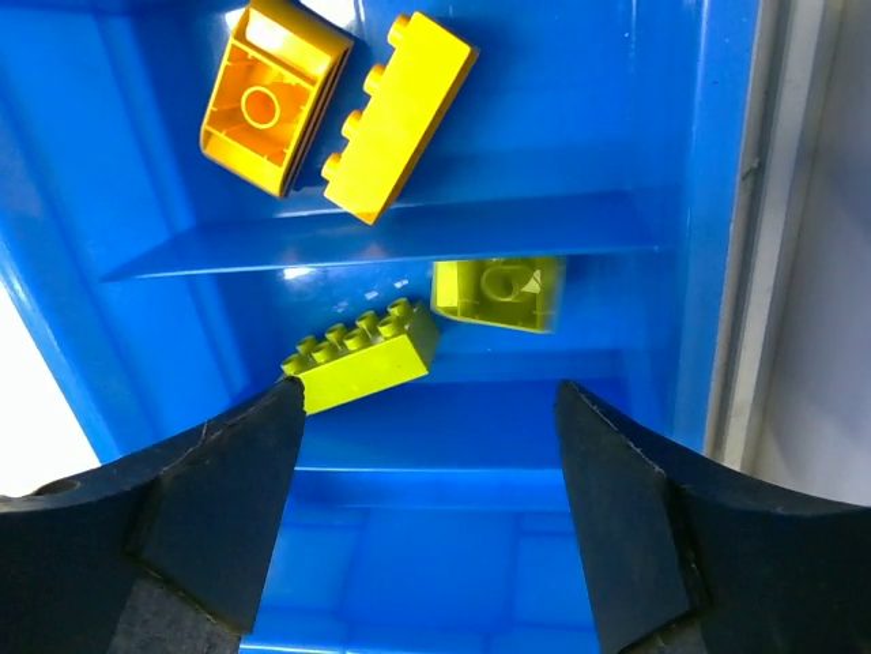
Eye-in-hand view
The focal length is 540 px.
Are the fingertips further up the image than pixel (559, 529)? yes
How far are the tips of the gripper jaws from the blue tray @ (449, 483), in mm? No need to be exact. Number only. 143
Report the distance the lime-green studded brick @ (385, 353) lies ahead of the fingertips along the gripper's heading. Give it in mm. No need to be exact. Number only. 42
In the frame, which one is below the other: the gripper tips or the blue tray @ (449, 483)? the blue tray @ (449, 483)
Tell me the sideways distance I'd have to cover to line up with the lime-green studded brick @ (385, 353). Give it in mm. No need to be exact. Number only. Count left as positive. +18
